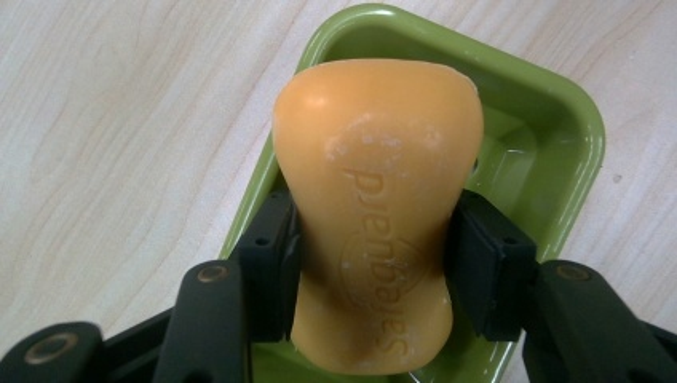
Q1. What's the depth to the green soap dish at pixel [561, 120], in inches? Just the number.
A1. 4.0

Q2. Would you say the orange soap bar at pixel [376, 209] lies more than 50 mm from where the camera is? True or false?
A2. true

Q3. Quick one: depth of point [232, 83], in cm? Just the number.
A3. 13.8

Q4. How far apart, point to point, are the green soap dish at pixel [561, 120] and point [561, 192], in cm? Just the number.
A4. 2.1

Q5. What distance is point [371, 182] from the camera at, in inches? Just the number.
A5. 2.9

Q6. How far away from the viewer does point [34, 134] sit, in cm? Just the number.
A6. 14.0

